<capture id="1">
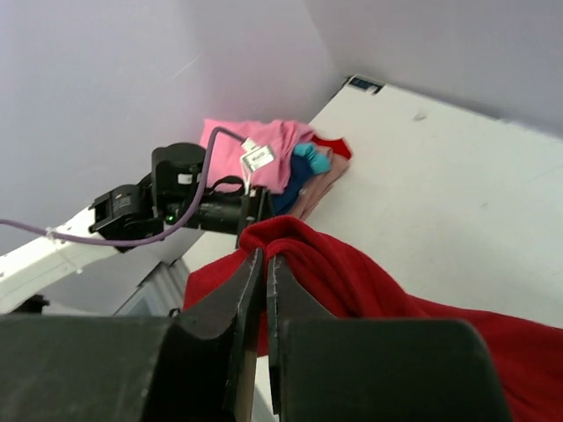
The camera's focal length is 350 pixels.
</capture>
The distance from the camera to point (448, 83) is 71.1 cm.
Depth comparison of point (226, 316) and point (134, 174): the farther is point (134, 174).
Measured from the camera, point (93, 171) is 74.4 cm away.
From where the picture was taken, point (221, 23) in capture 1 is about 74.4 cm away.
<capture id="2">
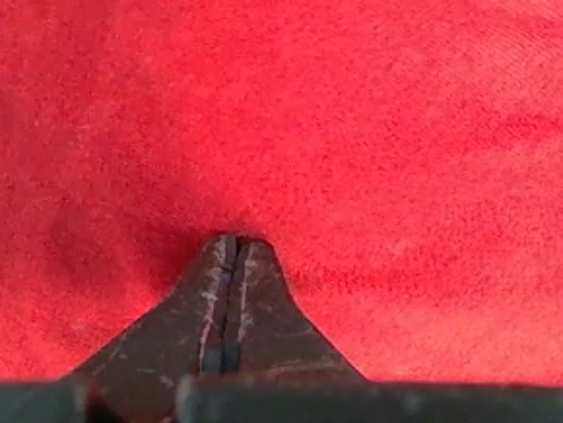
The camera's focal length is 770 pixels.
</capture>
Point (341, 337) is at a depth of 15.6 cm.
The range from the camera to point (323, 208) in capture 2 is 14.2 cm.
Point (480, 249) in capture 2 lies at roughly 14.2 cm from the camera.
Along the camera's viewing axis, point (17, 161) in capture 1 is 65.5 cm out.
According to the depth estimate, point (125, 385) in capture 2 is 8.0 cm from the camera.
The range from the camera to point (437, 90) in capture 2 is 13.0 cm.
